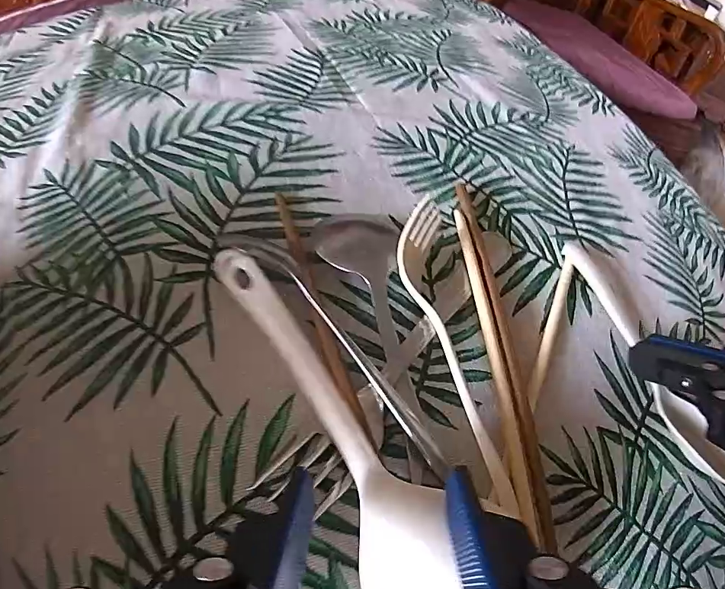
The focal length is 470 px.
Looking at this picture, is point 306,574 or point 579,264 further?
point 579,264

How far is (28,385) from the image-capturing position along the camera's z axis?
0.149 metres

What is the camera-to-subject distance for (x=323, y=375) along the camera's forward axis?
170mm

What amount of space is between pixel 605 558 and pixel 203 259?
0.210 metres

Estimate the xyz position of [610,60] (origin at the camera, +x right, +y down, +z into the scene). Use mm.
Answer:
(523, -533, 830)

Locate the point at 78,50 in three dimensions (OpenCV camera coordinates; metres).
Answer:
(-0.252, -0.229, 0.323)

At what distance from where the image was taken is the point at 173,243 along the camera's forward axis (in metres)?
0.202

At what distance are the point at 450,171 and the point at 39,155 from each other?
25.2cm

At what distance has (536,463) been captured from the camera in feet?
0.528

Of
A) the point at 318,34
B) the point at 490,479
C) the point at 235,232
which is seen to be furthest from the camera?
the point at 318,34

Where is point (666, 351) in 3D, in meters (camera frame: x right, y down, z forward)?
(0.140, 0.022, 0.183)

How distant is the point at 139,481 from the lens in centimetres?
13.8

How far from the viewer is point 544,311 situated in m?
0.215

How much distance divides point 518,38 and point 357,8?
19.1 centimetres

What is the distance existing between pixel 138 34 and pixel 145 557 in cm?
41.5

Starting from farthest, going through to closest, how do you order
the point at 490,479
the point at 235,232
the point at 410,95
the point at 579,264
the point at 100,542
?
the point at 410,95 → the point at 579,264 → the point at 235,232 → the point at 490,479 → the point at 100,542

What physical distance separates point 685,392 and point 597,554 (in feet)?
0.255

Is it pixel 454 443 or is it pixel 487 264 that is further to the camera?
pixel 487 264

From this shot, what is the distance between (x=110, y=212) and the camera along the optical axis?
209 mm

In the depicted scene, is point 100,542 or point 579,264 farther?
point 579,264

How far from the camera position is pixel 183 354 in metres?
0.170

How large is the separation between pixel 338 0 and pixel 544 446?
0.483m

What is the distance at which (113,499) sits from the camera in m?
0.132
